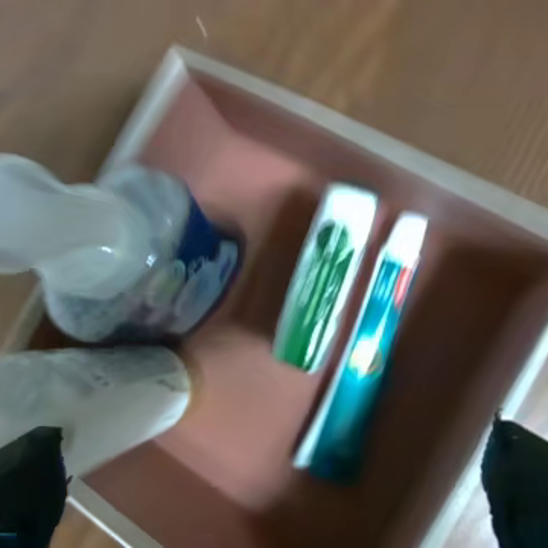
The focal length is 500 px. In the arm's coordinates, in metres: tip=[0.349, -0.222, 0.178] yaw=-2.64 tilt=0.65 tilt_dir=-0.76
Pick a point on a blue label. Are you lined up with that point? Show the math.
Blue label: at (201, 239)
Where the gripper would land if it went straight down: (335, 390)
Error right in the picture: about -0.053 m
Error up in the picture: about 0.069 m
Picture right, in the arm's axes = (cos(yaw), sin(yaw)) = (cos(-2.64), sin(-2.64)) = (-0.877, -0.481)
Picture up, in the arm's axes = (-sin(yaw), cos(yaw)) = (0.481, -0.877)
Move = error right * picture right + error up * picture up = -0.053 * (-0.877, -0.481) + 0.069 * (0.481, -0.877) = (0.080, -0.035) m
Goal = tip + move = (0.349, -0.222) + (0.080, -0.035) = (0.429, -0.257) m
Distance to move = sqrt(0.080^2 + (-0.035)^2) = 0.087 m
Lined up (within 0.02 m)? 0.087 >= 0.02, so no
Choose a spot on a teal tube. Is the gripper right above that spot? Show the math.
Teal tube: at (364, 373)
Where the gripper would land if it went straight down: (335, 390)
Error right in the picture: about 0.016 m
Error up in the picture: about 0.008 m
Picture right, in the arm's axes = (cos(yaw), sin(yaw)) = (cos(-2.64), sin(-2.64)) = (-0.877, -0.481)
Picture up, in the arm's axes = (-sin(yaw), cos(yaw)) = (0.481, -0.877)
Move = error right * picture right + error up * picture up = 0.016 * (-0.877, -0.481) + 0.008 * (0.481, -0.877) = (-0.010, -0.015) m
Goal = tip + move = (0.349, -0.222) + (-0.010, -0.015) = (0.339, -0.237) m
Distance to move = sqrt((-0.010)^2 + (-0.015)^2) = 0.018 m
Lined up (within 0.02 m)? 0.018 < 0.02, so yes
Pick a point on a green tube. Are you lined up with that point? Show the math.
Green tube: at (324, 274)
Where the gripper would land if it went straight down: (335, 390)
Error right in the picture: about 0.000 m
Error up in the picture: about 0.055 m
Picture right, in the arm's axes = (cos(yaw), sin(yaw)) = (cos(-2.64), sin(-2.64)) = (-0.877, -0.481)
Picture up, in the arm's axes = (-sin(yaw), cos(yaw)) = (0.481, -0.877)
Move = error right * picture right + error up * picture up = 0.000 * (-0.877, -0.481) + 0.055 * (0.481, -0.877) = (0.026, -0.048) m
Goal = tip + move = (0.349, -0.222) + (0.026, -0.048) = (0.375, -0.270) m
Distance to move = sqrt(0.026^2 + (-0.048)^2) = 0.055 m
Lined up (within 0.02 m)? 0.055 >= 0.02, so no
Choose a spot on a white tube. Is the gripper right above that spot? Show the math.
White tube: at (2, 410)
Where the gripper would land if it went straight down: (335, 390)
Error right in the picture: about -0.094 m
Error up in the picture: about 0.000 m
Picture right, in the arm's axes = (cos(yaw), sin(yaw)) = (cos(-2.64), sin(-2.64)) = (-0.877, -0.481)
Picture up, in the arm's axes = (-sin(yaw), cos(yaw)) = (0.481, -0.877)
Move = error right * picture right + error up * picture up = -0.094 * (-0.877, -0.481) + 0.000 * (0.481, -0.877) = (0.082, 0.045) m
Goal = tip + move = (0.349, -0.222) + (0.082, 0.045) = (0.431, -0.177) m
Distance to move = sqrt(0.082^2 + 0.045^2) = 0.094 m
Lined up (within 0.02 m)? 0.094 >= 0.02, so no
